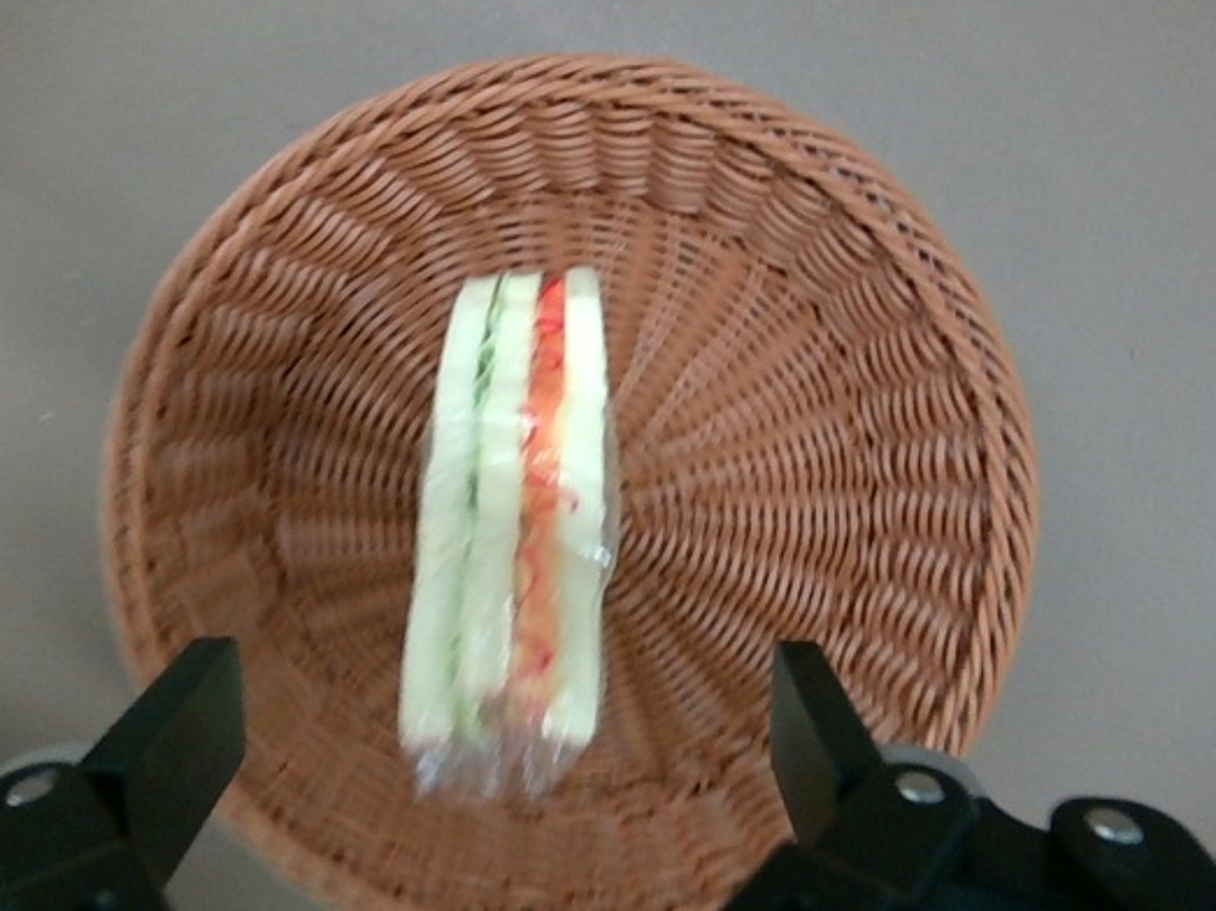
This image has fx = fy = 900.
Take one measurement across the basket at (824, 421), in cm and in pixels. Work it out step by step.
Actual span ≈ 29.0 cm
Opposite edges: (107, 487), (1035, 477)
Apparent span = √((1035 - 107)² + (487 - 477)²) = 928 px
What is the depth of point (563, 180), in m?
0.313
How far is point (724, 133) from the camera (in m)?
0.274
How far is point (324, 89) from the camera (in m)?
0.325
